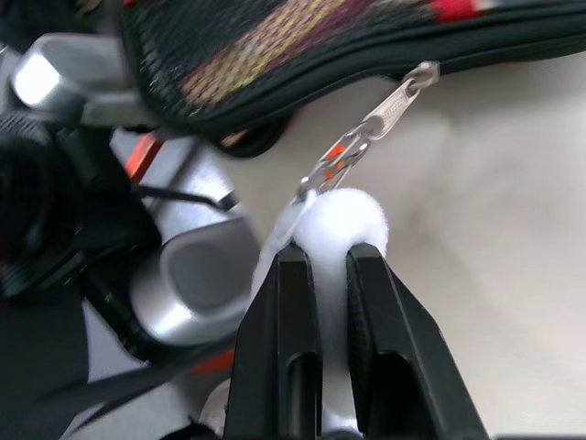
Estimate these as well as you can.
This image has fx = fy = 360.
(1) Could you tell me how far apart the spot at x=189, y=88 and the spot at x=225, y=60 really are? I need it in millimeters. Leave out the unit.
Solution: 19
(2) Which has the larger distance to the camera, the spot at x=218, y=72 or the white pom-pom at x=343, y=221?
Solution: spot at x=218, y=72
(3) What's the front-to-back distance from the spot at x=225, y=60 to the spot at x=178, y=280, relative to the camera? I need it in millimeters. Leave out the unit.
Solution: 118
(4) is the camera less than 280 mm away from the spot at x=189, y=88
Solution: yes
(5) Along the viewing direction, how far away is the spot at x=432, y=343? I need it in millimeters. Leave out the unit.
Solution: 63
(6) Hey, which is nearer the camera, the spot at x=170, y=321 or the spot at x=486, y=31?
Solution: spot at x=486, y=31
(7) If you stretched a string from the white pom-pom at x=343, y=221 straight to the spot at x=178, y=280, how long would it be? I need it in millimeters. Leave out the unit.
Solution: 205
